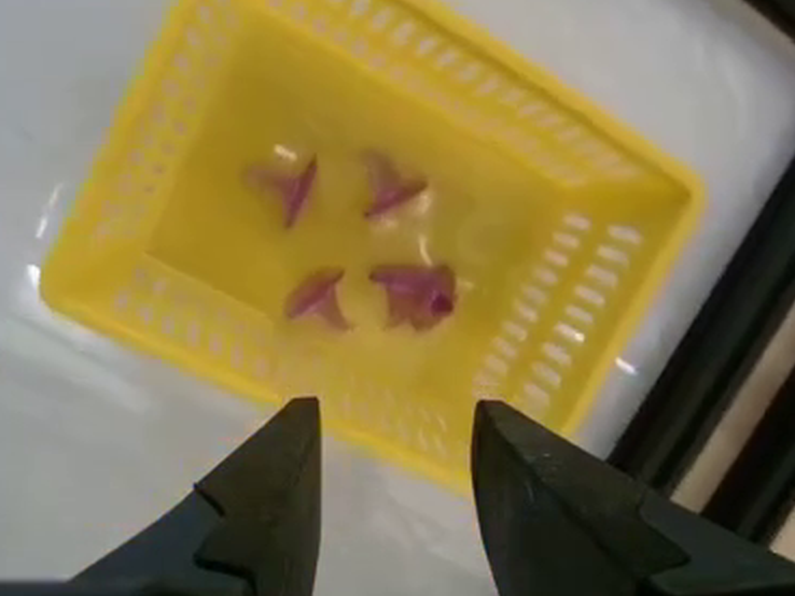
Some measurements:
- Sideways move to line up with the yellow tray at 311,57, please. Answer in centimeters.
= 2.1 left
- In the wrist image, what vertical offset does the yellow tray at 311,57 have from the end effector's pointing axis in centimeters?
= 5.7 up
- Looking down the gripper's axis, how far ahead of the tips is the yellow tray at 311,57 in centimeters?
= 14.1
